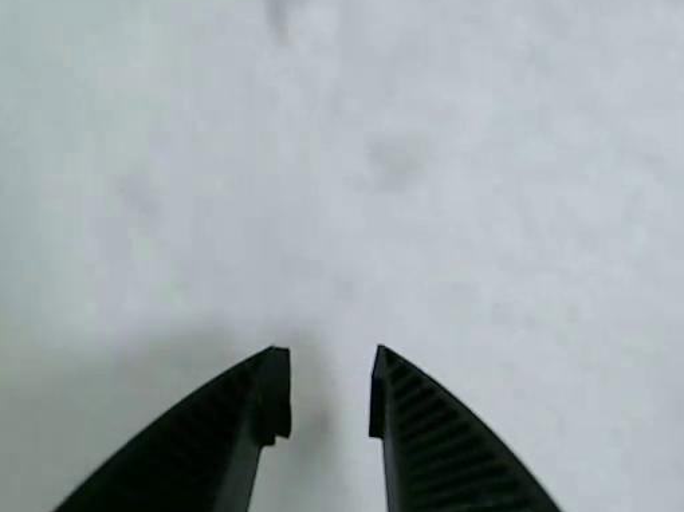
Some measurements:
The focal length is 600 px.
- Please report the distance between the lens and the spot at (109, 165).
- 16.5 cm
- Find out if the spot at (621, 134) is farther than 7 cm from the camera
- yes
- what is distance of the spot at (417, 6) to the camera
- 17.7 cm
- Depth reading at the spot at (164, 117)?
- 16.8 cm
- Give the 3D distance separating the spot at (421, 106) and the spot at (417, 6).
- 3.0 cm
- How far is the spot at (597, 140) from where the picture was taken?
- 17.3 cm
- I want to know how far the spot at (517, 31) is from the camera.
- 17.7 cm
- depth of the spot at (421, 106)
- 17.2 cm
